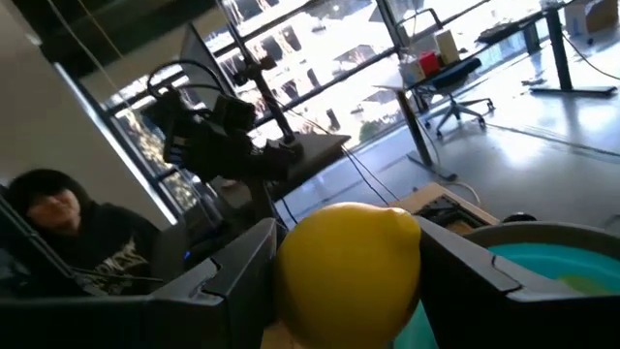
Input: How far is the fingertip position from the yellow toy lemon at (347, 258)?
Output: 3.1 centimetres
